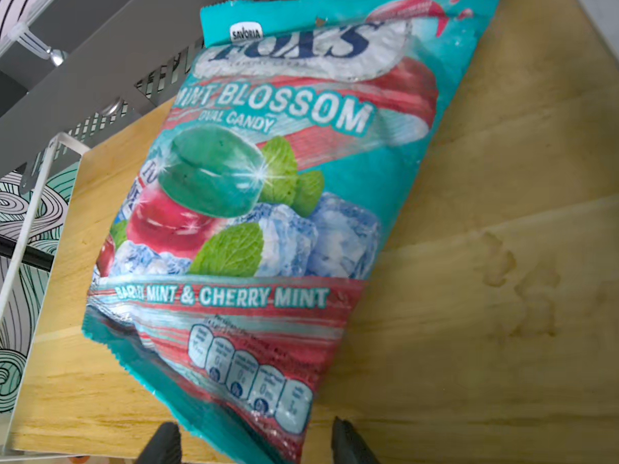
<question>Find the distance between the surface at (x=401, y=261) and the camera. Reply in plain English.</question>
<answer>By my estimate, the surface at (x=401, y=261) is 11.5cm from the camera.</answer>
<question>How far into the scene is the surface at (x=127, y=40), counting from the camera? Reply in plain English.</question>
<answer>The surface at (x=127, y=40) lies at roughly 19.1cm from the camera.</answer>
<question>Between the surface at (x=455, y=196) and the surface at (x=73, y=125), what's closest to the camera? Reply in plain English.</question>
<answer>In this photo, of the surface at (x=455, y=196) and the surface at (x=73, y=125), the one closer to the camera is the surface at (x=455, y=196).</answer>
